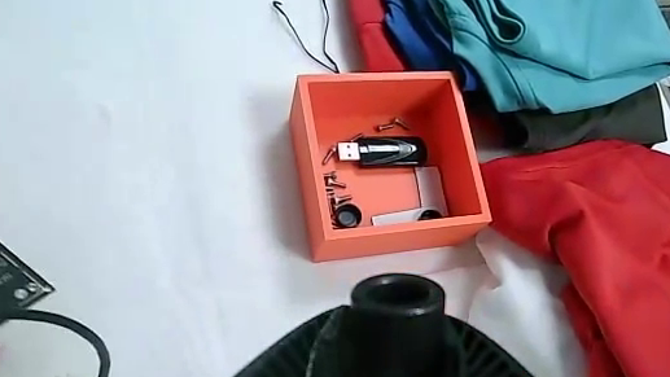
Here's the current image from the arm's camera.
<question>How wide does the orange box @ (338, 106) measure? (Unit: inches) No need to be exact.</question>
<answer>4in</answer>
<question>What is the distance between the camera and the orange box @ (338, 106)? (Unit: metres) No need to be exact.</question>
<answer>0.37m</answer>
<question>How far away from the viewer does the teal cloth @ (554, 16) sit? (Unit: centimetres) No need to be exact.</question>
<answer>39cm</answer>
